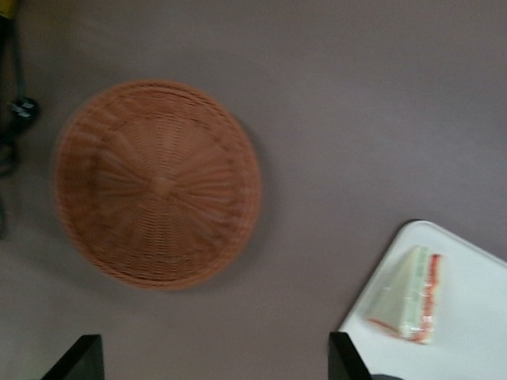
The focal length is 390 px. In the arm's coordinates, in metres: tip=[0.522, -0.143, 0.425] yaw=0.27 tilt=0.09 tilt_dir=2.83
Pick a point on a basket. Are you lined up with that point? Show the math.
Basket: pixel (159, 186)
Going straight down, the gripper lands at: (278, 210)
Gap right in the picture ≈ -0.178 m
Gap up in the picture ≈ 0.038 m
Picture right, in the arm's axes = (cos(yaw), sin(yaw)) = (cos(0.27), sin(0.27)) = (0.964, 0.267)
Picture up, in the arm's axes = (-sin(yaw), cos(yaw)) = (-0.267, 0.964)
Move = gap right × picture right + gap up × picture up = -0.178 × (0.964, 0.267) + 0.038 × (-0.267, 0.964) = (-0.182, -0.011) m
Target = tip + move = (0.522, -0.143) + (-0.182, -0.011) = (0.340, -0.154) m
Distance to move = √((-0.182)² + (-0.011)²) = 0.182 m
Lined up (within 0.02 m)? 0.182 ≥ 0.02, so no
